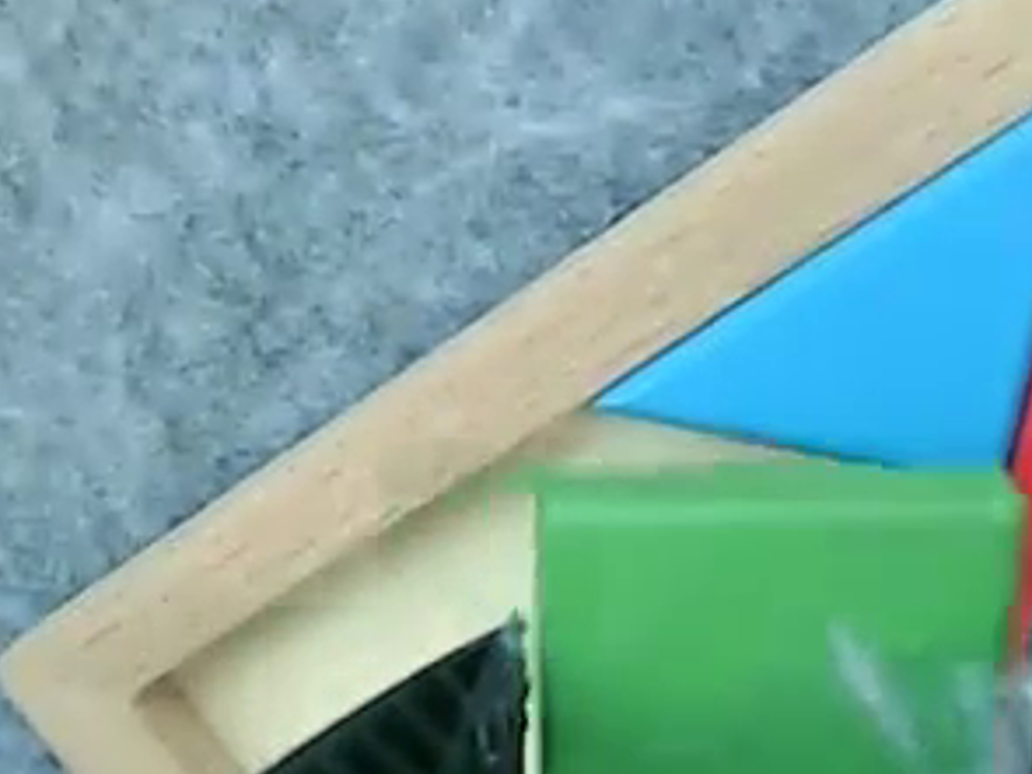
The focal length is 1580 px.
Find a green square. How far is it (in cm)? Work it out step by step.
Location: (767, 639)
Edge pixels: (536, 673), (994, 680)
Size in the image = sqrt((994 - 536)**2 + (680 - 673)**2) = 458 px
Actual size ~ 3.6 cm
Distance = focal length * actual size / size in the image = 1580 * 3.6 / 458 = 12.4 cm
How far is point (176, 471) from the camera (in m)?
0.146
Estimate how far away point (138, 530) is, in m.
0.148
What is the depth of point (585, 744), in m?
0.126
